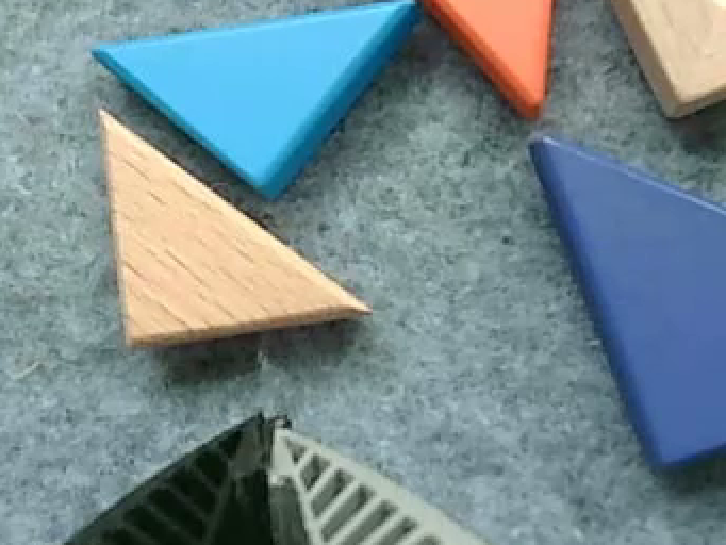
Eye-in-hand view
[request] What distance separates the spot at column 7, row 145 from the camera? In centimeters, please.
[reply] In camera coordinates, the spot at column 7, row 145 has a depth of 14.8 cm.
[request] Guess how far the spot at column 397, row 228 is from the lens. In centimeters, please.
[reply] From the look of it, the spot at column 397, row 228 is 14.0 cm from the camera.
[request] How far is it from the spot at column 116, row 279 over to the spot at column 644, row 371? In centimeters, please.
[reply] The segment joining the spot at column 116, row 279 and the spot at column 644, row 371 has a length of 7.6 cm.
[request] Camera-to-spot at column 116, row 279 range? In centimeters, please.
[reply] Relative to the camera, the spot at column 116, row 279 sits at a depth of 14.4 cm.
